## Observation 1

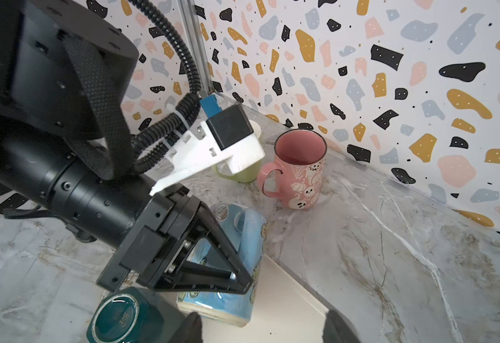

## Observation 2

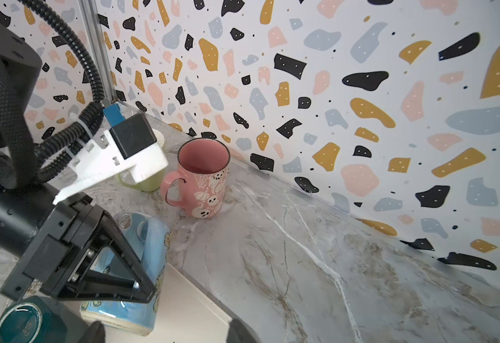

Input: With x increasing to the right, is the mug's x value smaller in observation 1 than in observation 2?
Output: no
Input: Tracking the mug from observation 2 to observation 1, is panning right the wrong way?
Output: no
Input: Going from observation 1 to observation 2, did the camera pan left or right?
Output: right
